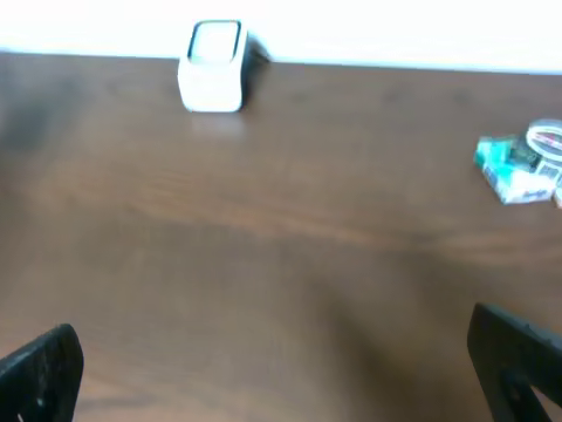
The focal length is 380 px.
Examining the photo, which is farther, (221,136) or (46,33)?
(46,33)

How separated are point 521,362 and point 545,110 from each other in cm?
55.3

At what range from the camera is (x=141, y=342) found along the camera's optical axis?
0.33 meters

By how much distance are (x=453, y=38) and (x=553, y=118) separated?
0.17 metres

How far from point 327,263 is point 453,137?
0.818 feet

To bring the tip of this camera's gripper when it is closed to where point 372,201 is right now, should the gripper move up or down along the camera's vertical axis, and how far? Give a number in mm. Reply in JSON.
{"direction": "up", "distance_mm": 45}

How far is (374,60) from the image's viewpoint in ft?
1.97

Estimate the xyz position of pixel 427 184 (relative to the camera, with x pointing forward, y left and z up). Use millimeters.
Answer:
(438, -166, 30)

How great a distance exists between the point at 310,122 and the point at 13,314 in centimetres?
40.9

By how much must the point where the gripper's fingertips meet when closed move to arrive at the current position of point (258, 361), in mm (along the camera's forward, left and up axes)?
(223, 15, -92)

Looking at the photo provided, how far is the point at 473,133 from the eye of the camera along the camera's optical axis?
0.49 metres

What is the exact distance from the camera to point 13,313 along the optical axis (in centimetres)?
35.6

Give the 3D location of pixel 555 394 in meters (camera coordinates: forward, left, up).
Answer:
(0.070, -0.049, -0.033)

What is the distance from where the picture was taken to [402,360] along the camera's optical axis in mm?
314

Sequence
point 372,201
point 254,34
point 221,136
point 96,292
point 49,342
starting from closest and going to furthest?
point 49,342
point 96,292
point 372,201
point 221,136
point 254,34

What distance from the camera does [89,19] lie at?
0.64m

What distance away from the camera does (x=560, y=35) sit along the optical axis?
1.734ft

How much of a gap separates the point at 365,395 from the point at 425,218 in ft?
0.64

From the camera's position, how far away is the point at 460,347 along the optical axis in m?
0.32

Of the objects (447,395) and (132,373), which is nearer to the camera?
(447,395)

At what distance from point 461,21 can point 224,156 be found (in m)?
0.38

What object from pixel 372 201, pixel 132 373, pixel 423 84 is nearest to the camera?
pixel 132 373

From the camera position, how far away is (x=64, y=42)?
0.69 meters

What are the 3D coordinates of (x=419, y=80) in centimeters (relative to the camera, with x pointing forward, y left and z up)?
(57.5, -20.7, 19.5)

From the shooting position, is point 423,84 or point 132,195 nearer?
point 132,195

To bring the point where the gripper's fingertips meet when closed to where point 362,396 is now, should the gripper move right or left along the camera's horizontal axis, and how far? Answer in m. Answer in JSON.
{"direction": "right", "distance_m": 0.068}

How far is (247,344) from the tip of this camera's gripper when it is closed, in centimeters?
24.8
